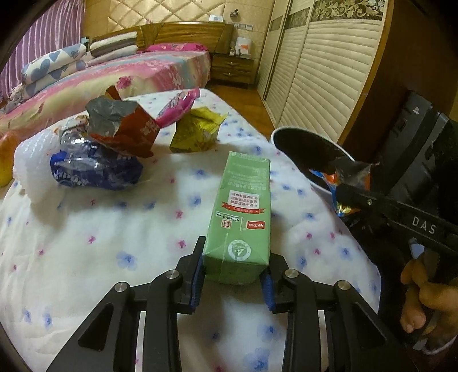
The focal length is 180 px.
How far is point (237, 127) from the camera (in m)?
0.261
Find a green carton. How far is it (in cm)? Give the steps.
Position in the image: (243, 217)
Endpoints: (211, 214), (270, 225)
Span in the image = sqrt((270 - 211)**2 + (225 - 214)**2) = 60 px
Real span ~ 3.2 cm
Depth = focal length * real span / span in the image = 180 * 3.2 / 60 = 9.6 cm
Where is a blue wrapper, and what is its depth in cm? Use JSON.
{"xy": [94, 168], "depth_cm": 13.1}
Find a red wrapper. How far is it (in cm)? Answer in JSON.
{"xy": [132, 131], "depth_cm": 13.9}
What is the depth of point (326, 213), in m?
0.177
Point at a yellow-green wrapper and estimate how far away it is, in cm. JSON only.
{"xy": [197, 131], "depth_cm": 17.8}
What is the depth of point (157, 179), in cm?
16.8
